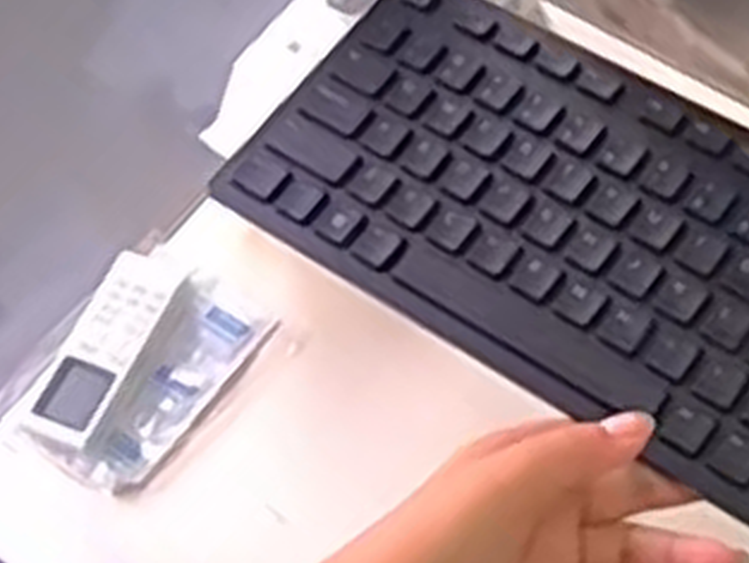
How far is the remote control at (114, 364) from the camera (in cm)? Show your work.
Edge pixels: (170, 259), (49, 448)
True size parallel to the image plane ~ 13.4 cm
Size in pixels = sqrt((170 - 49)**2 + (448 - 259)**2) = 224 px
Focal length ~ 1410 px
Depth = focal length * true size / size in pixels = 1410 * 13.4 / 224 = 84.3 cm
